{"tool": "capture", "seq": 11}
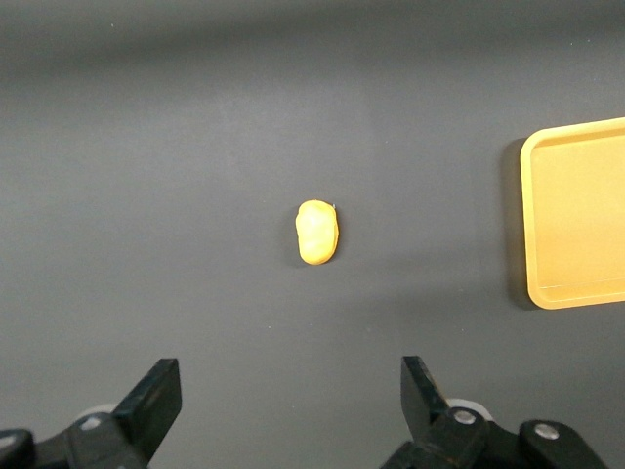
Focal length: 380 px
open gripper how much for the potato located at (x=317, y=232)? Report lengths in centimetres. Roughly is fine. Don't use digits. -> six centimetres
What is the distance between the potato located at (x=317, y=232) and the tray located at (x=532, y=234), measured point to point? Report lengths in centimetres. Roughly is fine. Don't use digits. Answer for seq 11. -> thirty-one centimetres
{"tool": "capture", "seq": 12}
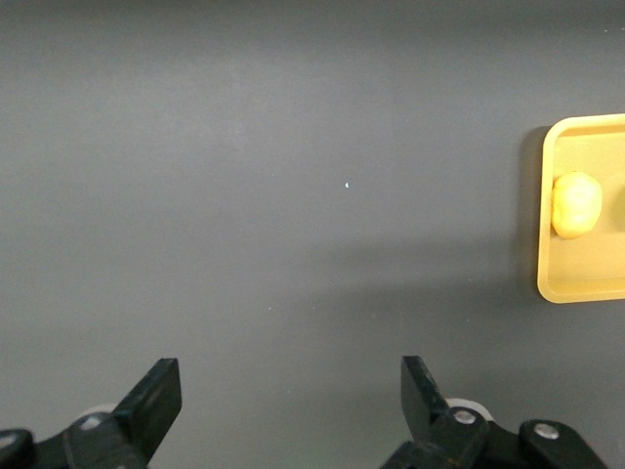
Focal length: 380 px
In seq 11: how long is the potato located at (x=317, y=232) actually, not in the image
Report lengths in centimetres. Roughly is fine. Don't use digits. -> nine centimetres
